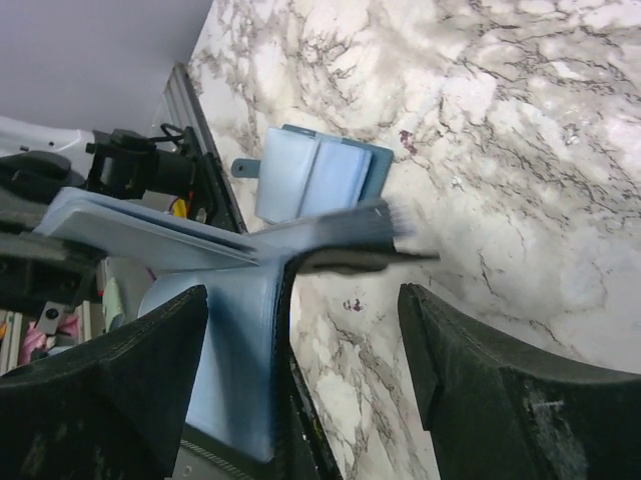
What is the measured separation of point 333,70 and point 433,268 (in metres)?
0.221

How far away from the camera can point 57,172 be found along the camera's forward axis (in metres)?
0.310

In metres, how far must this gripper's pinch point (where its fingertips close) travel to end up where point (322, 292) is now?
0.200

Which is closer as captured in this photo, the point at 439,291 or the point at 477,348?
the point at 477,348

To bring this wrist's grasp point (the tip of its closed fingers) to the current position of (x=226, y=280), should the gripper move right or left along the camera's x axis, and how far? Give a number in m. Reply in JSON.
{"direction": "left", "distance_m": 0.027}

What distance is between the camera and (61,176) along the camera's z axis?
31.3 cm

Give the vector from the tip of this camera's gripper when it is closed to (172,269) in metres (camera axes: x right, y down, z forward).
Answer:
(-0.053, -0.009, 0.005)

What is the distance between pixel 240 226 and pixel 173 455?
381 mm

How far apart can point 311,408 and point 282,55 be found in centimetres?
37.6

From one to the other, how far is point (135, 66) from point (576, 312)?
31.29 inches

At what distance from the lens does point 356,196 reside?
31.3cm

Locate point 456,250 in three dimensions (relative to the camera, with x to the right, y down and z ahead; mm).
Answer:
(85, 5, 252)

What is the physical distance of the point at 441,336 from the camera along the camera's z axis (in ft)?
0.349

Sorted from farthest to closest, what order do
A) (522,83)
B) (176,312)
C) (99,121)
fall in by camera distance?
(99,121), (522,83), (176,312)

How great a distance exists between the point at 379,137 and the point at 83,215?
0.253 meters

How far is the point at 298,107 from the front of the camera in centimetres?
40.9

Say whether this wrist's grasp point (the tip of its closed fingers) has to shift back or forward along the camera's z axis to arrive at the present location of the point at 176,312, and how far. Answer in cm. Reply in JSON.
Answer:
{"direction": "back", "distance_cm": 3.4}

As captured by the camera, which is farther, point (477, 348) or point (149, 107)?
point (149, 107)

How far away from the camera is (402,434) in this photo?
0.268m

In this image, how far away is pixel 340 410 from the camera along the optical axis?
316mm

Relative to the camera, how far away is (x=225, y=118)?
1.784ft

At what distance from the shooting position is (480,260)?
0.782 ft

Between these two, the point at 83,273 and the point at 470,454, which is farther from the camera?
the point at 83,273

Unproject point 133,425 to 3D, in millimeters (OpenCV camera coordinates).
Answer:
(-43, 41, 88)

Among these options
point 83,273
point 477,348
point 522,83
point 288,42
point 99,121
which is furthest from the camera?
point 99,121

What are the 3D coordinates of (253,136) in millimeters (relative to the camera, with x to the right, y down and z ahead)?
(-85, -129, 476)

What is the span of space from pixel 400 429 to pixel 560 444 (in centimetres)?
23.6
